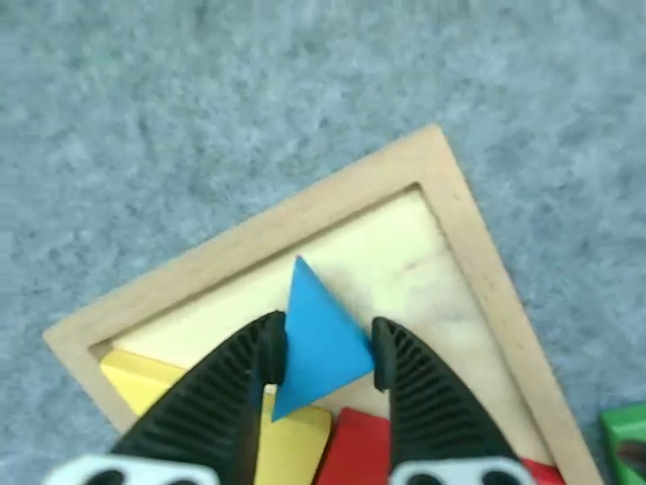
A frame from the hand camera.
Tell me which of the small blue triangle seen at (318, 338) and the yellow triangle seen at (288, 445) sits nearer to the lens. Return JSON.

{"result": "small blue triangle"}

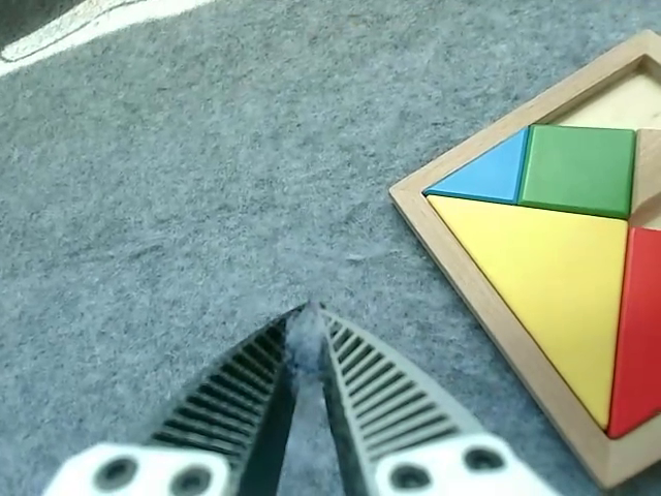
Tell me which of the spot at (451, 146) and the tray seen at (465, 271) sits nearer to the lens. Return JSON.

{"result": "tray seen at (465, 271)"}

